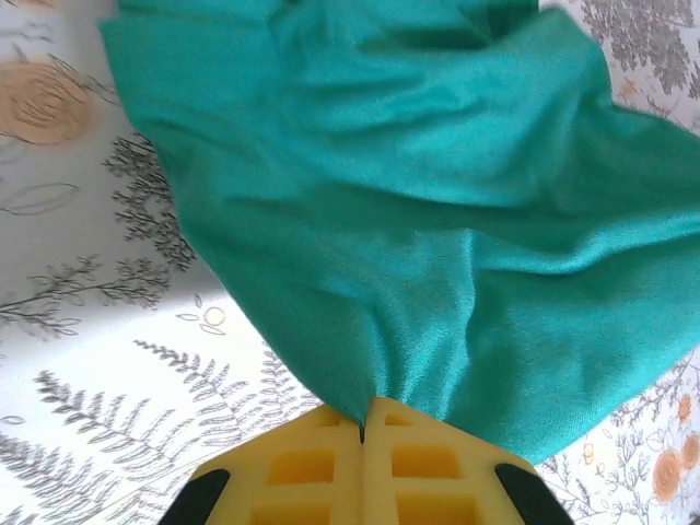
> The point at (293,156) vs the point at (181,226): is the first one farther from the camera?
yes
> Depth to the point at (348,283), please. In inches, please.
4.7 inches
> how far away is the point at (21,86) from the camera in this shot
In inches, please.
5.2 inches
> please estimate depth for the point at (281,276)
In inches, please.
4.8 inches
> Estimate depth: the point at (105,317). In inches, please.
5.7 inches
